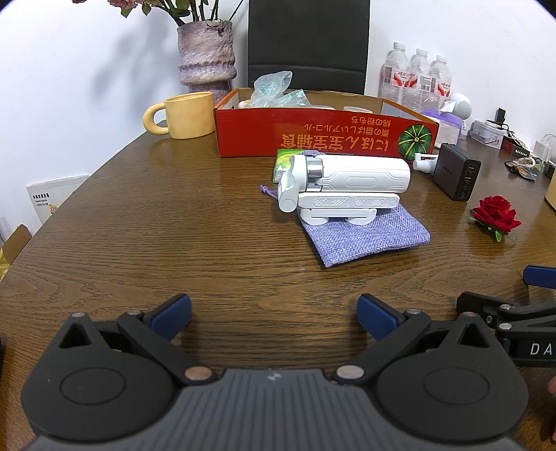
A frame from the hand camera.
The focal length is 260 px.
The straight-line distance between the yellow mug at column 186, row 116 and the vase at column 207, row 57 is 15.9 cm.
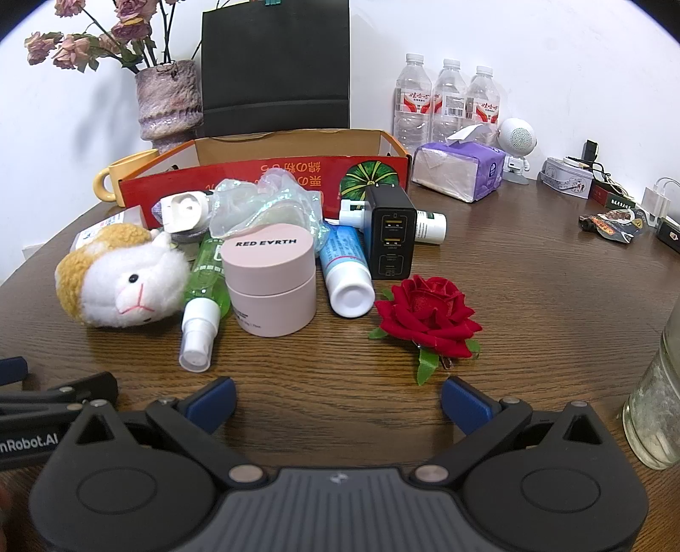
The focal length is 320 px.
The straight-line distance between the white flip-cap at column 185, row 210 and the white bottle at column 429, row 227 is 20.5 cm.
